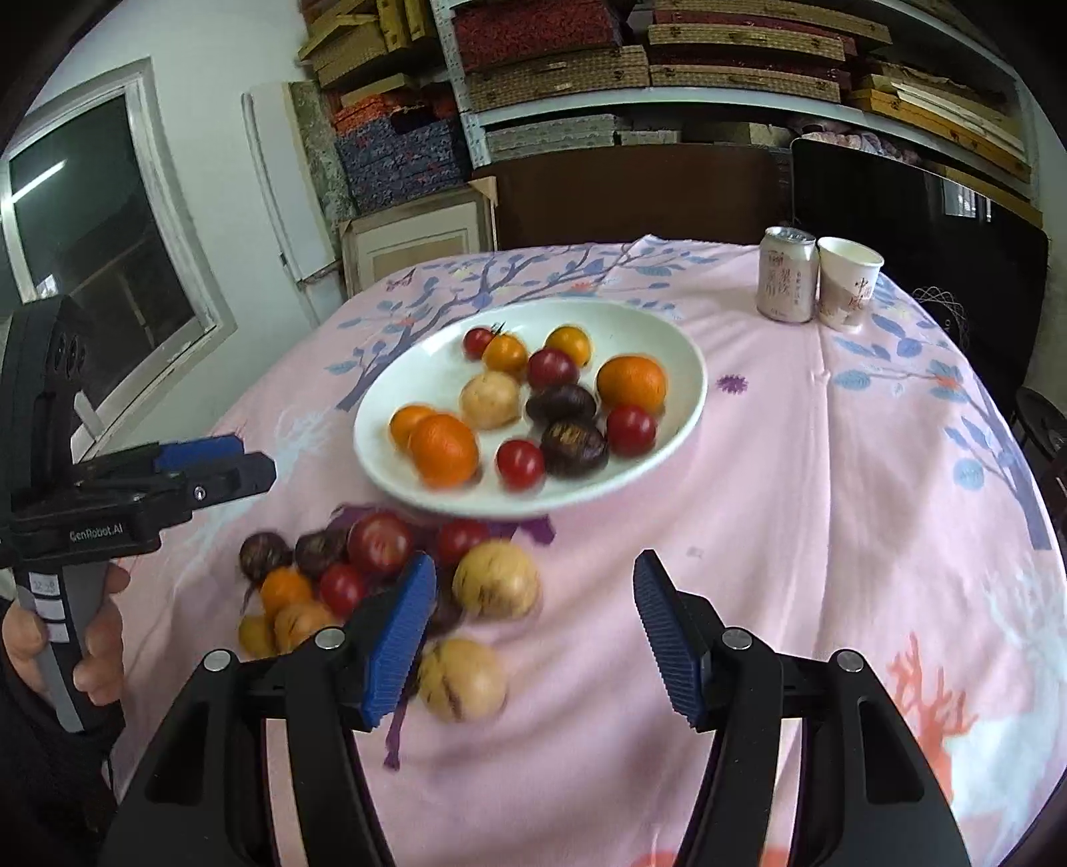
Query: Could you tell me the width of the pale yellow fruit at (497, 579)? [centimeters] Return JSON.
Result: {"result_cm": 4.2}
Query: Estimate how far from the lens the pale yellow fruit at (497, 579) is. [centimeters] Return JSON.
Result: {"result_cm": 17.6}
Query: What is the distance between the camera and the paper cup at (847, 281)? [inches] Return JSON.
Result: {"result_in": 10.9}
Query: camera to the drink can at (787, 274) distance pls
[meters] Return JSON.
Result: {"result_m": 0.312}
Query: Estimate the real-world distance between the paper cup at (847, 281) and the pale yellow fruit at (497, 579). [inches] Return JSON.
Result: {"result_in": 15.5}
